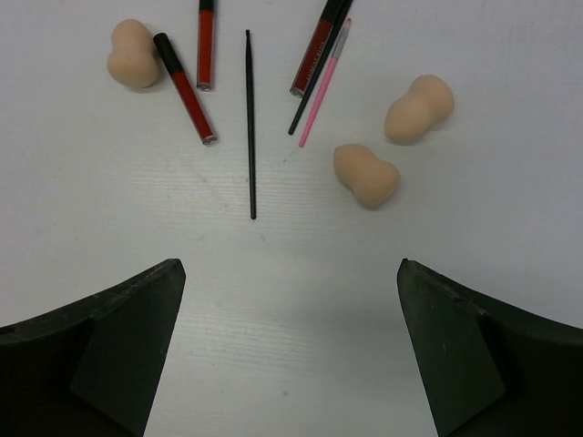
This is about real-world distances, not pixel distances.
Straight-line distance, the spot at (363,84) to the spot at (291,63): 2.5 inches.
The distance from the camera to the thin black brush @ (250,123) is 12.0 inches.
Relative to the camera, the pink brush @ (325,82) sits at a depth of 11.8 inches.
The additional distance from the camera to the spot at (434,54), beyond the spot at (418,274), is 6.9 inches.
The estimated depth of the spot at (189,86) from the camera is 11.9 inches.
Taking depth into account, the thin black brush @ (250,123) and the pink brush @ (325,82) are 2.8 inches apart.
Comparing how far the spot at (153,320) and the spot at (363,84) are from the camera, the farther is the spot at (363,84).
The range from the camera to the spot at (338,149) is 11.2 inches.
